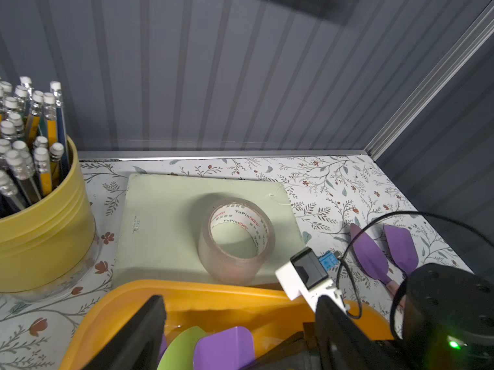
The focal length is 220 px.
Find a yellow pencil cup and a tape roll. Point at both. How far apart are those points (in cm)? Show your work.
Yellow pencil cup: pixel (27, 254), depth ≈ 17.8 cm
Tape roll: pixel (233, 269), depth ≈ 25.7 cm
Difference in the image plane ≈ 17.1 cm
Depth difference = 25.7 - 17.8 = 7.9 cm
Distance = sqrt(difference in the image plane^2 + depth difference^2) = sqrt(17.1^2 + 7.9^2) = 18.8 cm
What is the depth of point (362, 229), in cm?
44.7
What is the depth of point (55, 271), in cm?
21.4
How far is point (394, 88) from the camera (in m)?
0.571
